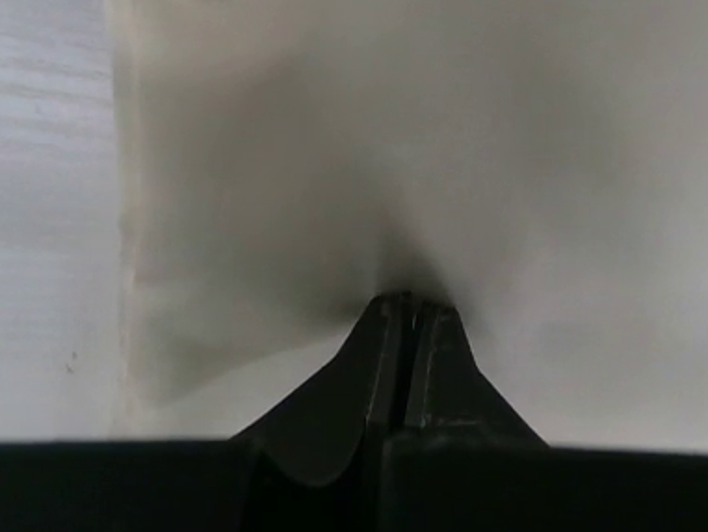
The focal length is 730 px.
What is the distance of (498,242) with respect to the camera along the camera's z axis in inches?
5.51

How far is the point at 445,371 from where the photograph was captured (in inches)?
4.09

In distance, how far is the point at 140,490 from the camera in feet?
0.114

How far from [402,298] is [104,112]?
0.208 feet

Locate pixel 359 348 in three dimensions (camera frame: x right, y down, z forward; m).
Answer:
(0.001, 0.013, 0.116)

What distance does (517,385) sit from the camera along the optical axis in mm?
166

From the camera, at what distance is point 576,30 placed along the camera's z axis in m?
0.114

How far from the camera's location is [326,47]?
114 millimetres

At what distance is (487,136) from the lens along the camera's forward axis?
0.125 metres

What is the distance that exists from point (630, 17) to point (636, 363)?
0.085 m

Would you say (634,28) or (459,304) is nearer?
(634,28)

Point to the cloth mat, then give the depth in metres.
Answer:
[590,66], 0.118 metres

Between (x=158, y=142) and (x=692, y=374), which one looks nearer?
(x=158, y=142)

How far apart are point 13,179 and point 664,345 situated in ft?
0.446

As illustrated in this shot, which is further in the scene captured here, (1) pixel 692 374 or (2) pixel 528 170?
(1) pixel 692 374

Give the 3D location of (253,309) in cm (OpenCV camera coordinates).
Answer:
(-1.9, 0.8, 14.5)

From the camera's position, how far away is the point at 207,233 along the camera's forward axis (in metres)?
0.134

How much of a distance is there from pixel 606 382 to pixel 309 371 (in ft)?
0.230
